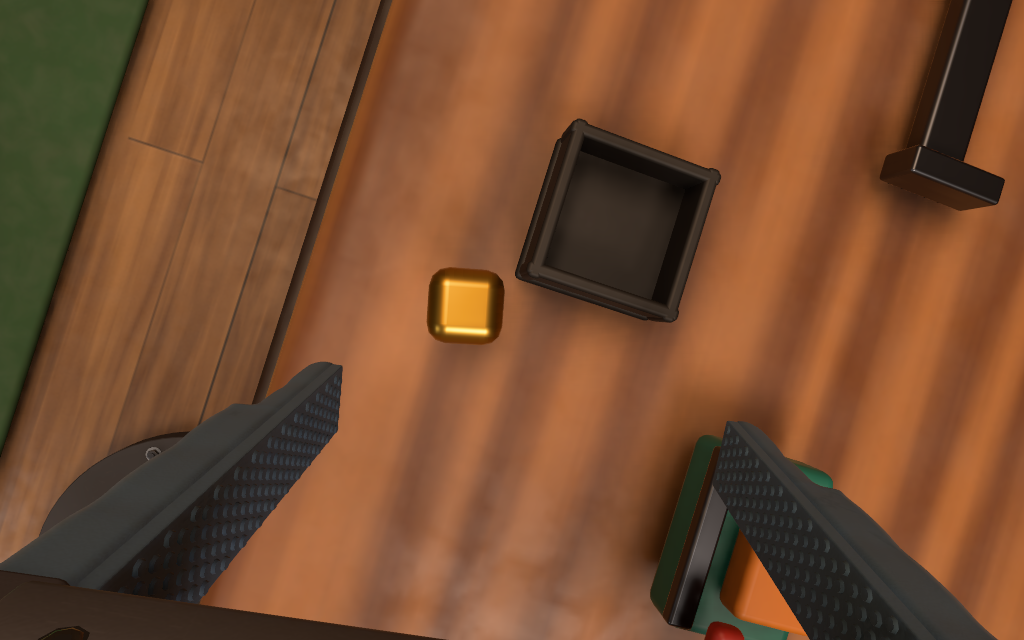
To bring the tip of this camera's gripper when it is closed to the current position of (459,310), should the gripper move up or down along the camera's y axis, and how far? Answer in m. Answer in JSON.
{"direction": "up", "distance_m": 0.039}

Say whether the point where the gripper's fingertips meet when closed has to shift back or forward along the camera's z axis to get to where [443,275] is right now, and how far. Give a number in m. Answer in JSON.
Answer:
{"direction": "forward", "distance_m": 0.027}

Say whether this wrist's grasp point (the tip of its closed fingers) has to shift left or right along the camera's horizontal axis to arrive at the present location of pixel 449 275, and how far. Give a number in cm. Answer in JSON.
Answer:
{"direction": "left", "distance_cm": 3.0}

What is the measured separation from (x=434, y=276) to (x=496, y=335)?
3.3 centimetres

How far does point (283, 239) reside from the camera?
1.11 metres

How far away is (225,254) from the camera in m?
1.10

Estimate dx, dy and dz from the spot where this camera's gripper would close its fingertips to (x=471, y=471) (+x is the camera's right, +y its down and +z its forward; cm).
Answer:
(-2.5, 3.7, 8.5)

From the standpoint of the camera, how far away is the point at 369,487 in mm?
284

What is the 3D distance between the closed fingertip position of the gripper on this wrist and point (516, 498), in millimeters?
102

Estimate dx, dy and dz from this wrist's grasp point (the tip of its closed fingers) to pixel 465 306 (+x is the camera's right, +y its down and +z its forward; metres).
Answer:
(-0.024, -0.041, 0.026)

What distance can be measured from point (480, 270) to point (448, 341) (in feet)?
0.10

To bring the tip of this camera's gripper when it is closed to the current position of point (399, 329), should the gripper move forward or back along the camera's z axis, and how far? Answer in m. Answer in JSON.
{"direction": "forward", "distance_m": 0.078}

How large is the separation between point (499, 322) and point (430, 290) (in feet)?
0.10

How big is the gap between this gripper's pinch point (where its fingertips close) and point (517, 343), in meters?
0.09

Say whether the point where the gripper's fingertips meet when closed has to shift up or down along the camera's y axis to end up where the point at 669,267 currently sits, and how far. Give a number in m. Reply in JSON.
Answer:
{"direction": "up", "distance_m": 0.059}

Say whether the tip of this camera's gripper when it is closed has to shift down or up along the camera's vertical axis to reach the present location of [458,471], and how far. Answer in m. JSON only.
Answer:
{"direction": "down", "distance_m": 0.037}

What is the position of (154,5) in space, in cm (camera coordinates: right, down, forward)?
(-63.2, -55.6, 107.1)

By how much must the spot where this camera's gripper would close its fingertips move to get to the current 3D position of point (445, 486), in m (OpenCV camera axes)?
(-0.038, 0.044, 0.084)

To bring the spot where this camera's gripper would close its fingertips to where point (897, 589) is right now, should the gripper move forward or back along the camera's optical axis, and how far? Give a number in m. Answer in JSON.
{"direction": "back", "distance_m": 0.090}

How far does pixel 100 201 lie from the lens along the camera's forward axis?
106.8 cm
